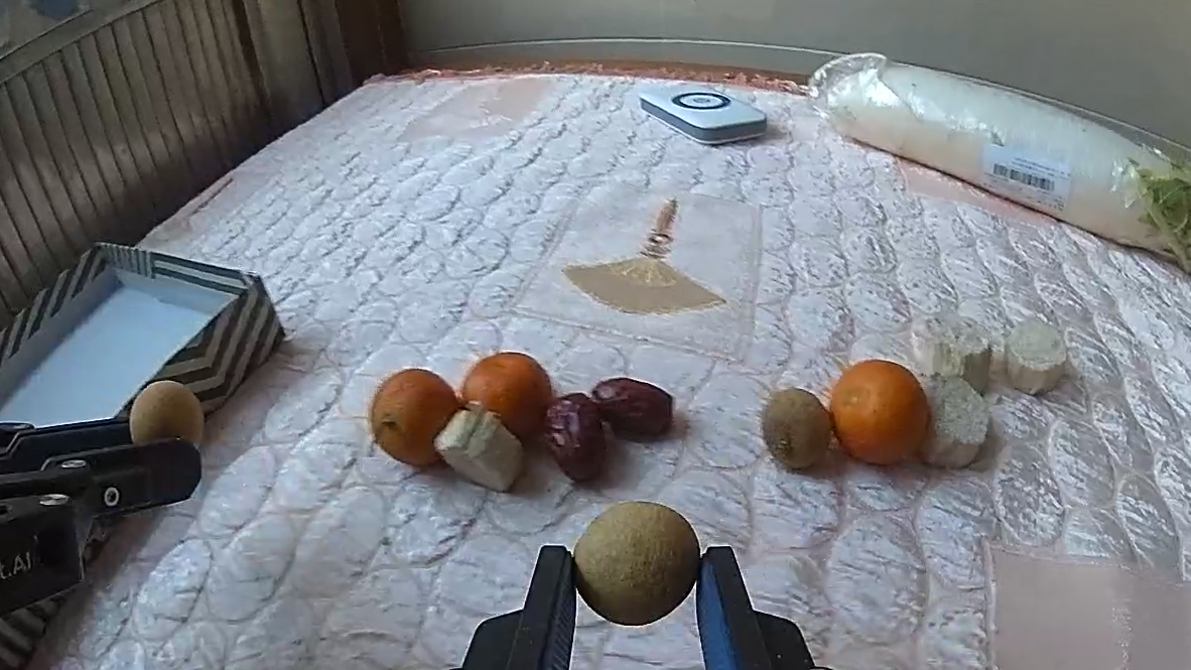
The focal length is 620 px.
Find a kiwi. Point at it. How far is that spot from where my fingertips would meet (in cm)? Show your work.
Where the fingertips would meet: pixel (627, 582), depth ≈ 12.9 cm
Kiwi: pixel (795, 424), depth ≈ 19.3 cm
Forward = object depth - fingertip depth = 19.3 - 12.9 = 6.4 cm
Right of the fingertips ≈ 5.4 cm
Down from the fingertips ≈ -3.2 cm
Total distance = √(forward² + right² + down²) = √(6.4² + 5.4² + (-3.2)²) = 9.0 cm
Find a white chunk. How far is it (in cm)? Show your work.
Pixel: (476, 442)
Edge pixels: (447, 422), (518, 475)
Span in the image = √((518 - 447)² + (475 - 422)²) = 89 px
True span ≈ 2.8 cm
Distance = focal length × true span / span in the image = 620 × 2.8 / 89 = 19.5 cm
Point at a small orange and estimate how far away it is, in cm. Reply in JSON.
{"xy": [879, 401], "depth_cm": 18.5}
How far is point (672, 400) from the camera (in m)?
0.211
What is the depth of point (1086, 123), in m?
0.278
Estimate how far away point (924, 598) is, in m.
0.165
